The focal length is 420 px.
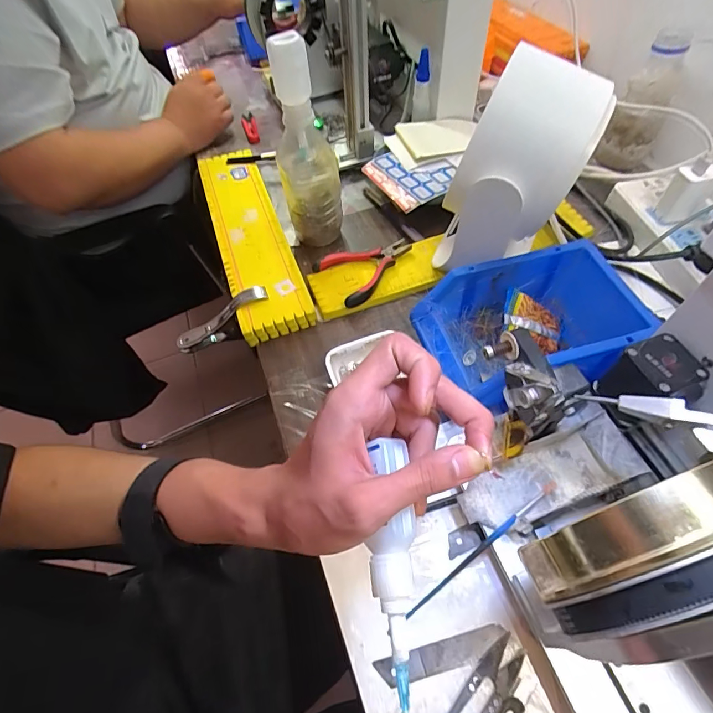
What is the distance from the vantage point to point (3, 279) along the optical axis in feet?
2.109

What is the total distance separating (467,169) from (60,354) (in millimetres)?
718

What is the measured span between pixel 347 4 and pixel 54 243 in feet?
1.901

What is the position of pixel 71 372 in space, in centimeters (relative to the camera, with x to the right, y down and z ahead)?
(-50.0, 2.9, 73.2)

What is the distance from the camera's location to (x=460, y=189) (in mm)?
374

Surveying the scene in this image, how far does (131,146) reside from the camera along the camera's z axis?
1.832 ft

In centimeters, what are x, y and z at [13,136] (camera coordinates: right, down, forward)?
(-38.5, -24.7, 46.8)

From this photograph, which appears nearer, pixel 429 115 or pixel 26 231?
pixel 429 115

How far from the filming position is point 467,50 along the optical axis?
522 mm

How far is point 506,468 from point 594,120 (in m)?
0.278

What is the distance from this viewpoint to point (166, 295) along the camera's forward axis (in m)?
0.805

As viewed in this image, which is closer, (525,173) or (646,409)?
(646,409)

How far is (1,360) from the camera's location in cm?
67.0

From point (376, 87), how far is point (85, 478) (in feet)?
2.098

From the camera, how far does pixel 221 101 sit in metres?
0.700

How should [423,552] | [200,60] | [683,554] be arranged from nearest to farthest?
1. [683,554]
2. [423,552]
3. [200,60]

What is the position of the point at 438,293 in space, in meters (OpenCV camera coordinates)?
(0.078, -0.060, 0.397)

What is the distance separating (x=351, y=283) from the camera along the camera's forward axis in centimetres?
48.4

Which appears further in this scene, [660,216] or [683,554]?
[660,216]

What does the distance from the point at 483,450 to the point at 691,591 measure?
86 mm

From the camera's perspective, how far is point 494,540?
312 mm

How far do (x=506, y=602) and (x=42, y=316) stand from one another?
77.7cm

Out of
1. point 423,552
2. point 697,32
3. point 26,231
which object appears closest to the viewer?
point 423,552
